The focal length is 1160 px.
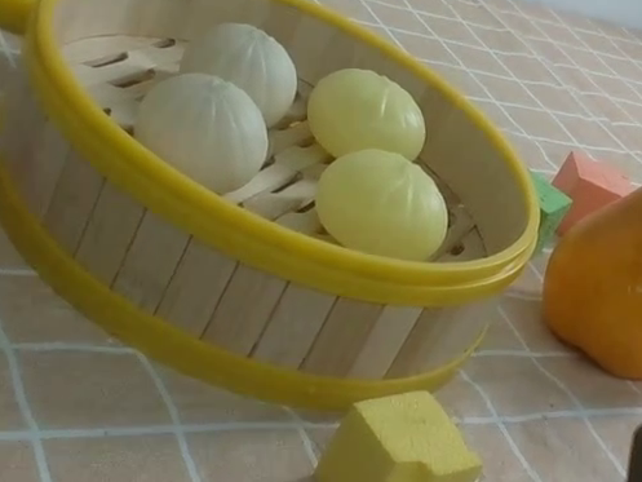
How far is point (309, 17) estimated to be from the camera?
0.562 meters

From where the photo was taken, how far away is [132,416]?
1.241 ft

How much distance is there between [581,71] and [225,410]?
59.5 cm

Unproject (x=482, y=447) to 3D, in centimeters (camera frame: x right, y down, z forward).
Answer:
(6.2, 7.9, 45.0)

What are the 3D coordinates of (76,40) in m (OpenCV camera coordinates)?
(-0.104, -0.085, 0.495)

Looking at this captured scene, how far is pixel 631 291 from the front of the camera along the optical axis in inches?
19.74

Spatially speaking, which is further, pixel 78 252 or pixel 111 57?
pixel 111 57

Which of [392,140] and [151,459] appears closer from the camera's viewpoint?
[151,459]

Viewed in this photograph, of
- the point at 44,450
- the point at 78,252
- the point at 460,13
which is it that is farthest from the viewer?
the point at 460,13

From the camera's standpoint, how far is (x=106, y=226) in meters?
0.396

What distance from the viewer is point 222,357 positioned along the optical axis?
1.327ft

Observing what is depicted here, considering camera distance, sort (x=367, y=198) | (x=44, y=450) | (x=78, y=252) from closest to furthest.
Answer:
(x=44, y=450) < (x=78, y=252) < (x=367, y=198)

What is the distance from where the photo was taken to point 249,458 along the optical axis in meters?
0.388

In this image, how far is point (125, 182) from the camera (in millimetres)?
386

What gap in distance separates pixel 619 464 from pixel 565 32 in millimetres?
573

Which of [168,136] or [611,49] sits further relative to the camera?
[611,49]

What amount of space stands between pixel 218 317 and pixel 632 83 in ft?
2.101

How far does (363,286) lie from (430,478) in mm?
68

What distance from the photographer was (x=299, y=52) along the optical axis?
56.9 cm

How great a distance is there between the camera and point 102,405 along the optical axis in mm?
377

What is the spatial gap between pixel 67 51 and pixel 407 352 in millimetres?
192

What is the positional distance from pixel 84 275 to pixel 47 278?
1.7cm

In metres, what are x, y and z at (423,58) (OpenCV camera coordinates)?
(0.068, -0.121, 0.773)
